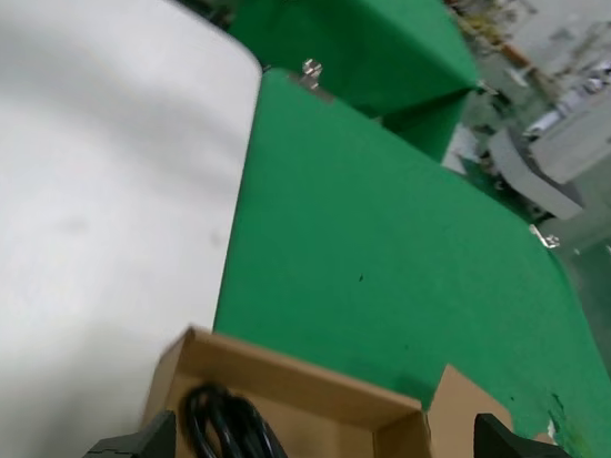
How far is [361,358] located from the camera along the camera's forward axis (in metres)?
0.370

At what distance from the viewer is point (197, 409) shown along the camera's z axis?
247 mm

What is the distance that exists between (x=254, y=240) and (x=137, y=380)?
0.159 m

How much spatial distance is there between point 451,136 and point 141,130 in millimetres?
998

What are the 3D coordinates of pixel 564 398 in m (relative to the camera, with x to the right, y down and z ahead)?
(0.313, 0.205, 0.518)

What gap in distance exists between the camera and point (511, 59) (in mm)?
5416

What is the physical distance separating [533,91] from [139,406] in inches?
241.23

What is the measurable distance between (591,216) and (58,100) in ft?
14.044

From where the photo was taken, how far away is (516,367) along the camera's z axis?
19.64 inches

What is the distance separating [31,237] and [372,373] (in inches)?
10.85

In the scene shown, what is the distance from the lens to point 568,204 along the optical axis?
2.929m

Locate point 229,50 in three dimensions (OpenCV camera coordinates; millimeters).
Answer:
(-95, -222, 544)

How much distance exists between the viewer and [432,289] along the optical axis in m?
0.492

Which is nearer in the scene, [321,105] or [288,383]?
[288,383]

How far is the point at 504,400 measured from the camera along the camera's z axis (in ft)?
1.479

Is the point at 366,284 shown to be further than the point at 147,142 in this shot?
Yes

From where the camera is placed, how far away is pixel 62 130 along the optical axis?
1.086ft

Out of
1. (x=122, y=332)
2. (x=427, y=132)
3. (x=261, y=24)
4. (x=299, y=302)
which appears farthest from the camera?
(x=427, y=132)

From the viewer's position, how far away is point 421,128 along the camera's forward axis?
4.046 ft

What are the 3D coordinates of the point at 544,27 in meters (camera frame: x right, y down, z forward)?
(2.788, -2.357, 5.117)

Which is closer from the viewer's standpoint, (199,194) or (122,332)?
(122,332)

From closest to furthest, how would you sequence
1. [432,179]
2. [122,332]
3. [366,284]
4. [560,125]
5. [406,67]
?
[122,332], [366,284], [432,179], [406,67], [560,125]

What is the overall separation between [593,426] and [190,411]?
0.513 m
